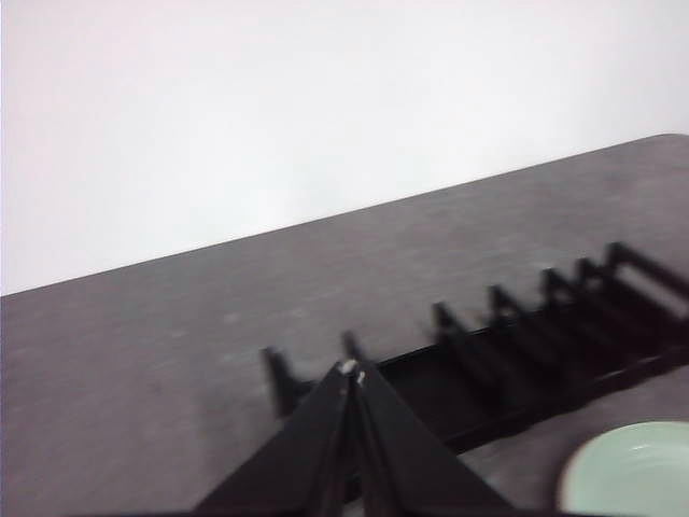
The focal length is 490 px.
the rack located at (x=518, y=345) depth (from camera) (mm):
504
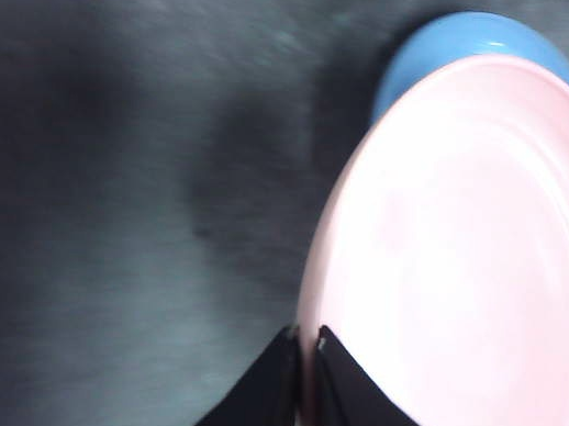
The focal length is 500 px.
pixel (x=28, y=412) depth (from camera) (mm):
219
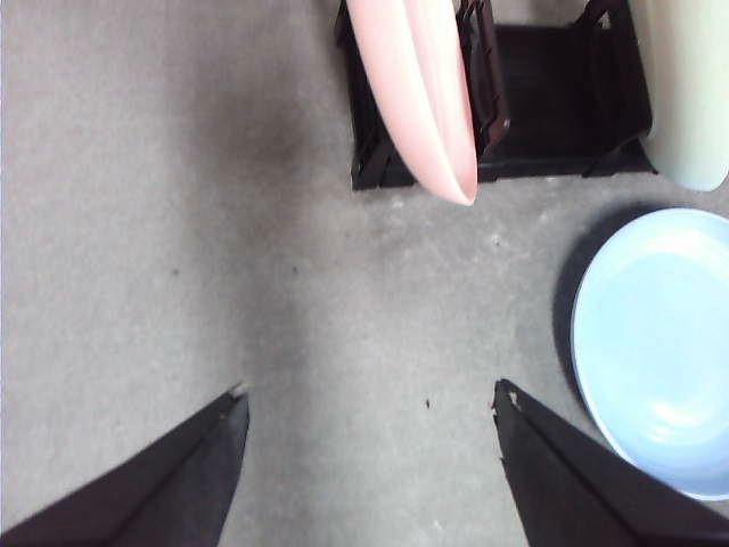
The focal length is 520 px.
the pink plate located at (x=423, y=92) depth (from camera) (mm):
211
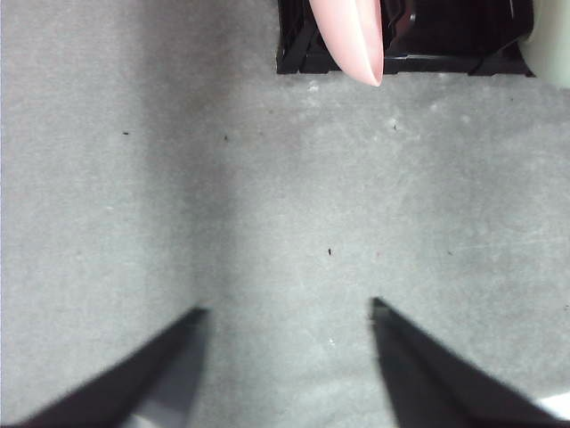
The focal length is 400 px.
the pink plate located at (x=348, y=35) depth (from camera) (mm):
212
